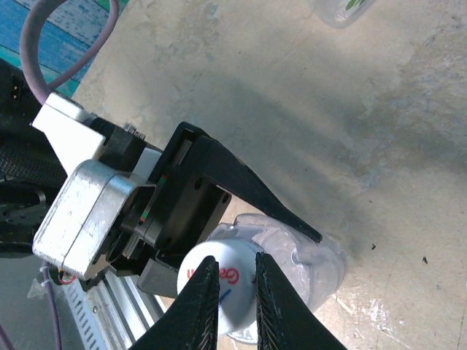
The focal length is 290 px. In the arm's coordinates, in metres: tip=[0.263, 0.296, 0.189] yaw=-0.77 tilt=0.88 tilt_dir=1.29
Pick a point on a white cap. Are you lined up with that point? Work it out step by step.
White cap: at (234, 254)
Going straight down, the gripper lands at: (238, 270)
Offset right in the picture ~ -0.001 m
Offset up in the picture ~ 0.005 m
Picture right, in the arm's axes = (cos(yaw), sin(yaw)) = (cos(-0.77), sin(-0.77)) = (0.718, -0.696)
Picture up, in the arm's axes = (-sin(yaw), cos(yaw)) = (0.696, 0.718)
Move = offset right * picture right + offset up * picture up = -0.001 * (0.718, -0.696) + 0.005 * (0.696, 0.718) = (0.003, 0.004) m
Goal = tip + move = (0.263, 0.296) + (0.003, 0.004) = (0.266, 0.300) m
Distance to move = sqrt(0.003**2 + 0.004**2) = 0.005 m
Lined up (within 0.02 m)? 0.005 < 0.02, so yes
